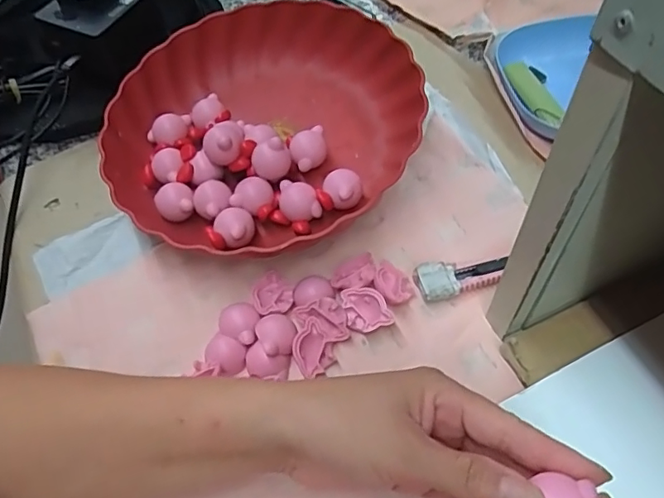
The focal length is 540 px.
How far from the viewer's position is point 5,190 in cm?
47.6

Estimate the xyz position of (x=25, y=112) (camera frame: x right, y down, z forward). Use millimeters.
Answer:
(-282, -126, 496)

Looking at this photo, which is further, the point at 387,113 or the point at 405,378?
the point at 387,113

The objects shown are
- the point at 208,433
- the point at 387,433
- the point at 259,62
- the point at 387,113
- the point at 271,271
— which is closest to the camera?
the point at 387,433

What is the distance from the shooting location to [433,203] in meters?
0.42

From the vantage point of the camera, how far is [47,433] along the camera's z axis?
0.27m

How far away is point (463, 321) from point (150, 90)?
1.049 feet

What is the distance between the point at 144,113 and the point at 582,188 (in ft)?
1.17

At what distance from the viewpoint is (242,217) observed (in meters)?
0.39

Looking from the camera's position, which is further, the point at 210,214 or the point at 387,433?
the point at 210,214

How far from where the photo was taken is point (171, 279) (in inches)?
15.43

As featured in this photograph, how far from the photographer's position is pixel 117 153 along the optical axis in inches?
16.38

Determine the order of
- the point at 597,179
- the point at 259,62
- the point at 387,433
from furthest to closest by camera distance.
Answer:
the point at 259,62, the point at 387,433, the point at 597,179

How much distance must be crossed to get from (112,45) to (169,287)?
23.0cm

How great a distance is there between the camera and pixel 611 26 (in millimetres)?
171

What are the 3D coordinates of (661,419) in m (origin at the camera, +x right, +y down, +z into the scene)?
(0.198, 0.103, 0.325)

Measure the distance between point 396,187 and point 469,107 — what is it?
0.381ft

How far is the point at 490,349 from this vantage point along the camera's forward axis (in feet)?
1.14

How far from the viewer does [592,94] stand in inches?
7.75

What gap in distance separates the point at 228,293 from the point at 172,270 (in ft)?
0.16

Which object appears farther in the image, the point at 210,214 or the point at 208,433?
the point at 210,214

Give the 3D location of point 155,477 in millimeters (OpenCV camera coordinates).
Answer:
(-91, 118, 279)

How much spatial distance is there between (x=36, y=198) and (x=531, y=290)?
15.33 inches
